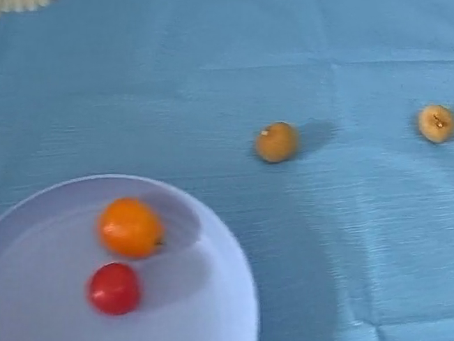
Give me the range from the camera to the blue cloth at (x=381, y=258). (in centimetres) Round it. 30 centimetres
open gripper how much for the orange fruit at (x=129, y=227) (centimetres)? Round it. 4 centimetres
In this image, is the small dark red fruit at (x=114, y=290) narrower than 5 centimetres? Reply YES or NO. YES
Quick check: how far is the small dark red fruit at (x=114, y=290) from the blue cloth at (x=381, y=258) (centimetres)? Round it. 16 centimetres
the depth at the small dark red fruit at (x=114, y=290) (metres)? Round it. 0.28 metres
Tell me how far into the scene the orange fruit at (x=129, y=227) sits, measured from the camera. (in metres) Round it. 0.30 metres
